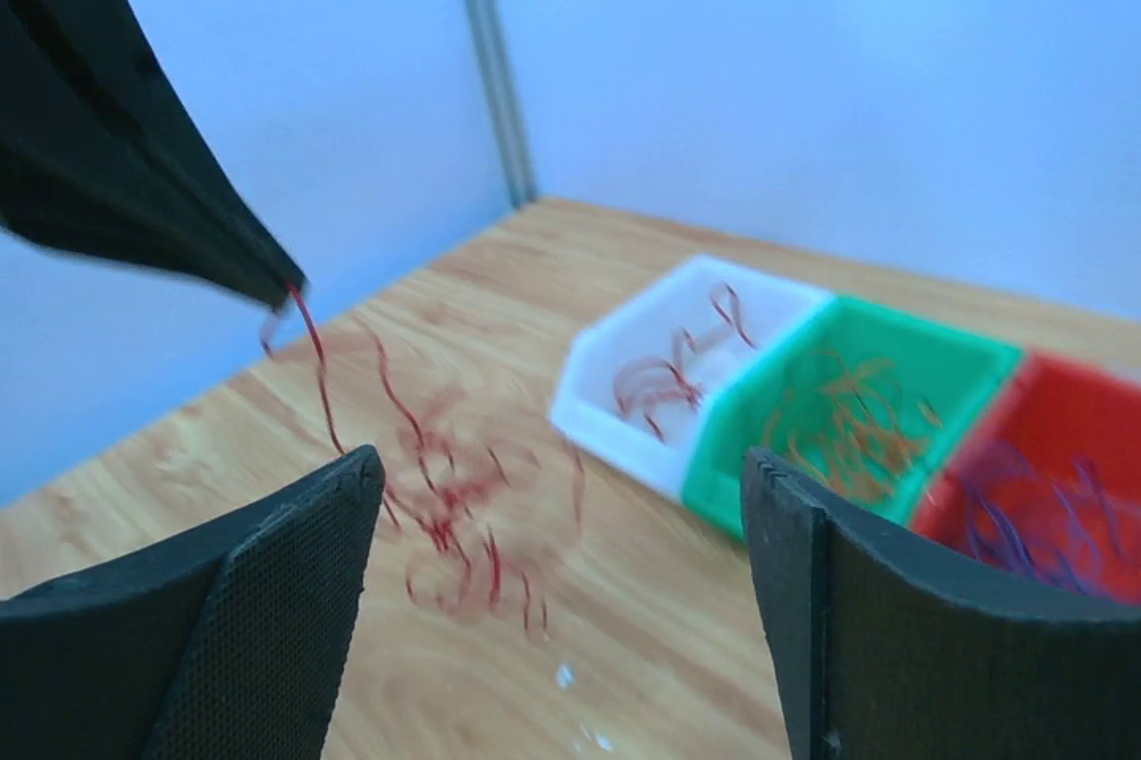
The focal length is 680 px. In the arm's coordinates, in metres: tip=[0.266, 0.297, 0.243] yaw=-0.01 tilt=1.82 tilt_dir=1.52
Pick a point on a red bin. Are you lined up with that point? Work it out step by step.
Red bin: at (1129, 420)
Spot straight below the gripper: below the image
Error right in the image ≈ 0.273 m
Error up in the image ≈ 0.173 m
Image right, in the arm's axes = (cos(yaw), sin(yaw)) = (cos(-0.01), sin(-0.01)) = (1.000, -0.010)
Image up, in the arm's axes = (-sin(yaw), cos(yaw)) = (0.010, 1.000)
Move = error right × image right + error up × image up = 0.273 × (1.000, -0.010) + 0.173 × (0.010, 1.000) = (0.275, 0.170) m
New position = tip + move = (0.266, 0.297) + (0.275, 0.170) = (0.541, 0.467) m
Distance to move = √(0.275² + 0.170²) = 0.323 m
Lined up (within 0.02 m)? 0.323 ≥ 0.02, so no
